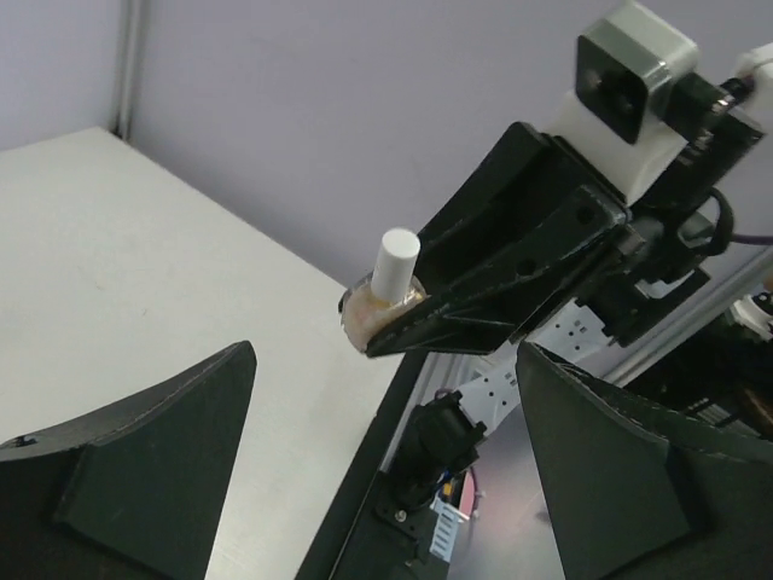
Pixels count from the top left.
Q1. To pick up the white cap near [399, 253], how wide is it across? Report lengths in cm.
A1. 1.4 centimeters

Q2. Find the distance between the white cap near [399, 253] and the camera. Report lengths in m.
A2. Estimated at 0.184 meters.

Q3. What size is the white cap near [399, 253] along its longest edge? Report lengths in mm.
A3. Probably 32 millimeters.

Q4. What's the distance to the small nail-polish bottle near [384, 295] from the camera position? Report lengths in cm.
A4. Close to 20.2 centimeters.

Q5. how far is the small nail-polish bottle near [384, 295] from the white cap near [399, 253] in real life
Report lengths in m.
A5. 0.025 meters or so.

